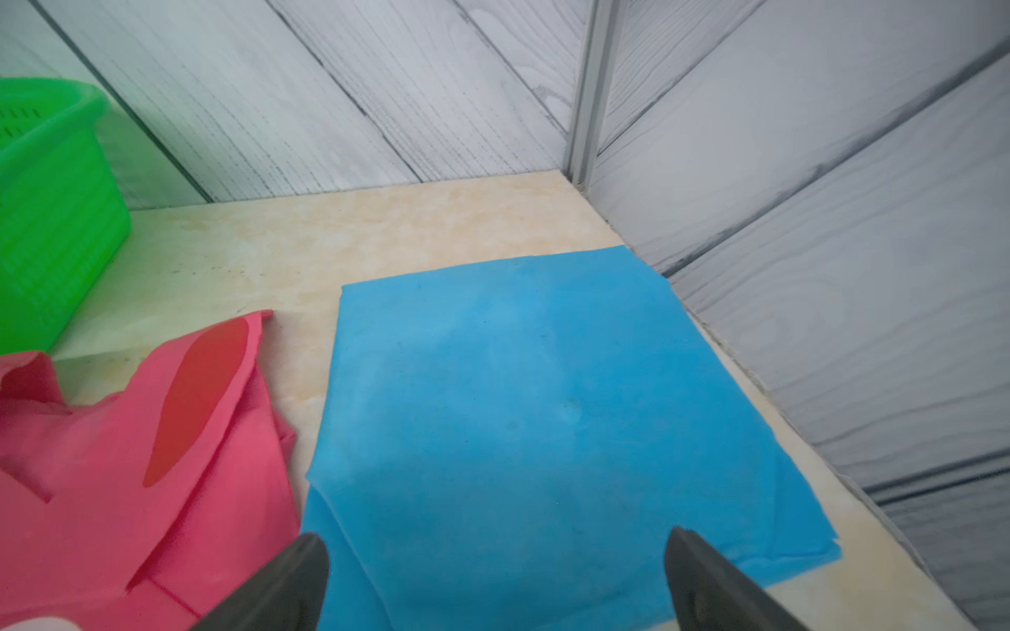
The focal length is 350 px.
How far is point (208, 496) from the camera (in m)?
0.16
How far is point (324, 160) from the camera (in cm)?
38.0
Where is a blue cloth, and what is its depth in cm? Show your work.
Location: (546, 409)
Opposite edges: (308, 474), (766, 423)
Apparent span = sqrt((766 - 308)^2 + (474 - 423)^2) = 461 px
Actual span: about 23.0 cm
Distance = focal length * actual span / apparent span = 350 * 23.0 / 461 = 17.5 cm
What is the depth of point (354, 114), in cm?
36.2
